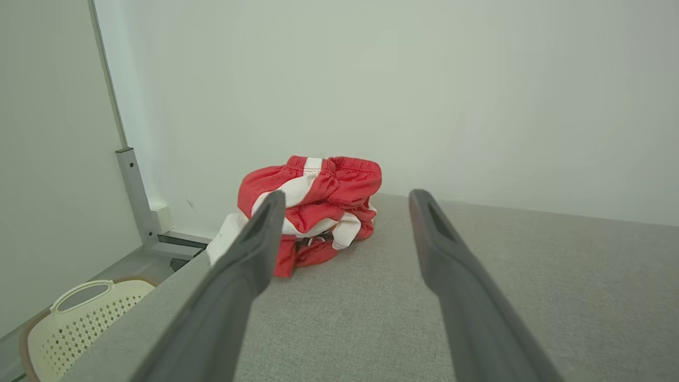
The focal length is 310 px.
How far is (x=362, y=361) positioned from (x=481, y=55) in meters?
0.593

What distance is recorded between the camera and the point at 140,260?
3.301ft

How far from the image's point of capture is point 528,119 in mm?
611

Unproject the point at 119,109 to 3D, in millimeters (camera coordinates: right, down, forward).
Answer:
(-625, -232, 875)

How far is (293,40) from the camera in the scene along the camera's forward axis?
0.715m

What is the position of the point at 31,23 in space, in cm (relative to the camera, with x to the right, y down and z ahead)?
(-67.2, -36.5, 64.5)

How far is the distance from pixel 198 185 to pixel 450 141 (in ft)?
2.483

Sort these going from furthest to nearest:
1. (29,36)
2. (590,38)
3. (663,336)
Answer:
(29,36) → (590,38) → (663,336)

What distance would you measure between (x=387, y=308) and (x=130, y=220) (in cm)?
94.9

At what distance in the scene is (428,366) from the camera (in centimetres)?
25.7

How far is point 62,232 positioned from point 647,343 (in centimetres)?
110.1

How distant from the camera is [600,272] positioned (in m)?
0.339

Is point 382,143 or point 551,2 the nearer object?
point 551,2

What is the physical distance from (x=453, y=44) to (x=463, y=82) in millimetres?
78

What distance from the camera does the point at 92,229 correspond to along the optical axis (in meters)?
0.842

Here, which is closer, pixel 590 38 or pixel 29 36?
pixel 590 38

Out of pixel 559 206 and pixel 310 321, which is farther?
pixel 559 206

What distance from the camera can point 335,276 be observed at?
1.188 ft

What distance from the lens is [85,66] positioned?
2.517 ft

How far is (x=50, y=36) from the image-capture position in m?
0.681

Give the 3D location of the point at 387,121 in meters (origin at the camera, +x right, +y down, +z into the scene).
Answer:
(0.111, -0.158, 0.709)

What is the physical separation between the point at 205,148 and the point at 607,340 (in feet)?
3.095

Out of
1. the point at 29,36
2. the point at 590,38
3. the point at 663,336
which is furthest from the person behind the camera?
the point at 29,36
